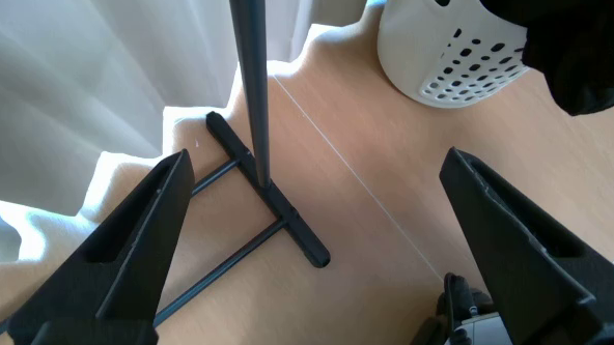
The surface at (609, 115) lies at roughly 86.9 cm from the camera.
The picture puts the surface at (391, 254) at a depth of 71.5 cm.
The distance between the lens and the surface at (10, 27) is 30.8 cm.
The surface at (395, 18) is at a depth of 68.3 cm.
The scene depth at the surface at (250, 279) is 67.4 cm.
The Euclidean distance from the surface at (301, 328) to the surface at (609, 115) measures 91.1 cm.
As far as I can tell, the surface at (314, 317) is 66.6 cm from the camera.
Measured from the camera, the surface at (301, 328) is 65.8 cm away.
